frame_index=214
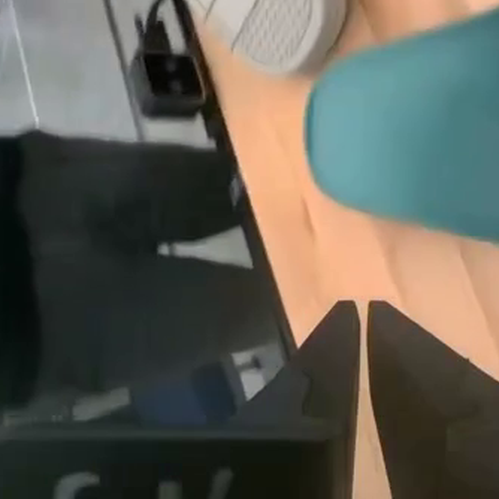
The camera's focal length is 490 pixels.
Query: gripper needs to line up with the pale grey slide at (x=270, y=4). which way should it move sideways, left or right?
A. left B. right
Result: A
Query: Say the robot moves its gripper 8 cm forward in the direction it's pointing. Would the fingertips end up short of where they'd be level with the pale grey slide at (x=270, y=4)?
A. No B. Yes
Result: B
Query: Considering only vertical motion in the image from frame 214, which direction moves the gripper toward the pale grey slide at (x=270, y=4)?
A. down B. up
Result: B
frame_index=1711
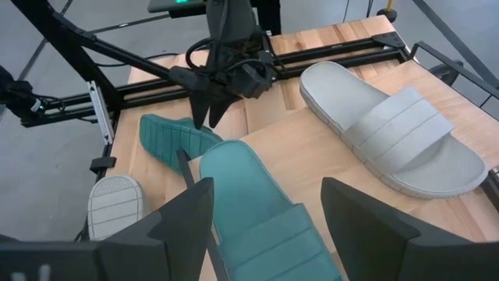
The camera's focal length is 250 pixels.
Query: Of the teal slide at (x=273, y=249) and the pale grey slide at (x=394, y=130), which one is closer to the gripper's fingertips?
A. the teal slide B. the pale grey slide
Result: A
